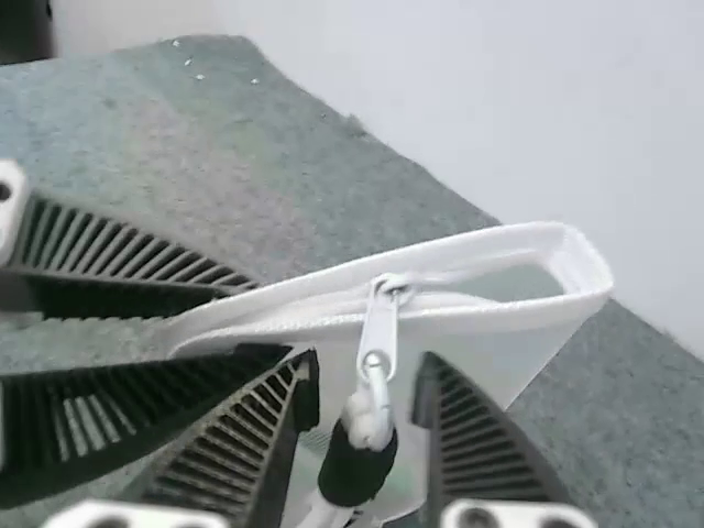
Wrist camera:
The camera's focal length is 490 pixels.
The 3D distance between the spot at column 279, row 406 and the spot at column 266, row 229 comes to 32.9 cm.
The estimated depth of the spot at column 279, row 406 from the camera is 10.9 cm.
Depth-wise, of the spot at column 161, row 473 and the spot at column 614, row 207, the nearer is the spot at column 161, row 473.
Measured from the camera, the spot at column 266, row 229 is 42.6 cm away.
The distance from the spot at column 569, row 30 to the spot at column 283, row 328 is 40.9 cm.
Seen from the camera, the spot at column 283, row 328 lies at a depth of 14.2 cm.
The depth gap between the spot at column 404, row 256 and the farther spot at column 569, row 30 is 26.9 cm.
